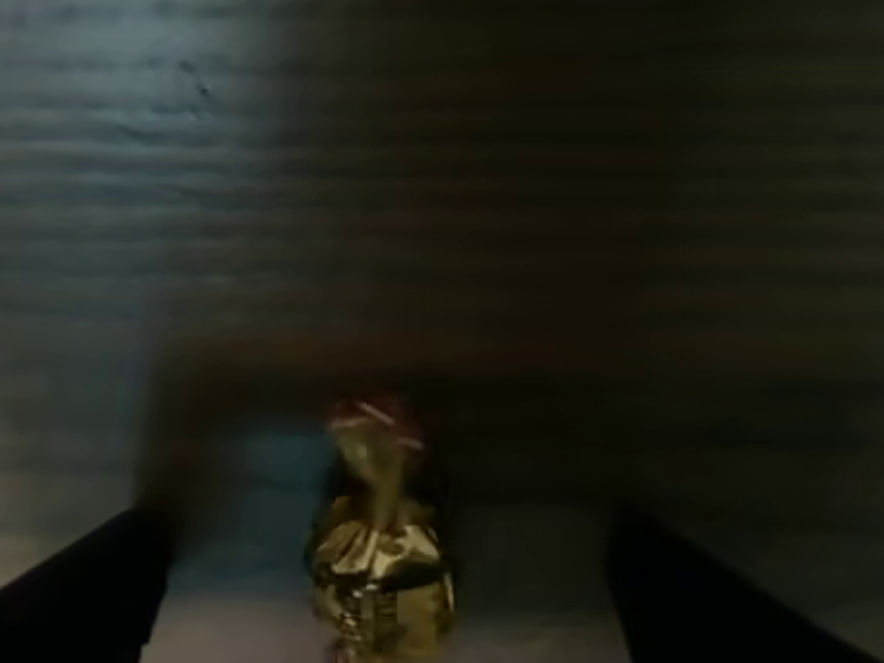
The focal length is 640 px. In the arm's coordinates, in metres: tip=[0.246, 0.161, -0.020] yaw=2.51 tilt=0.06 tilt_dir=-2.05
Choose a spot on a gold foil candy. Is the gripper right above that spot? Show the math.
Gold foil candy: at (382, 547)
Going straight down, the gripper lands at: (395, 515)
Error right in the image ≈ -0.001 m
Error up in the image ≈ 0.008 m (as if seen from straight overhead; perspective puts the point's pixel below the landing spot)
Image right, in the arm's axes = (cos(yaw), sin(yaw)) = (cos(2.51), sin(2.51)) = (-0.807, 0.590)
Image up, in the arm's axes = (-sin(yaw), cos(yaw)) = (-0.590, -0.807)
Move = error right × image right + error up × image up = -0.001 × (-0.807, 0.590) + 0.008 × (-0.590, -0.807) = (-0.004, -0.007) m
New position = tip + move = (0.246, 0.161) + (-0.004, -0.007) = (0.242, 0.154) m
Distance to move = √((-0.004)² + (-0.007)²) = 0.008 m
Lined up (within 0.02 m)? 0.008 < 0.02, so yes
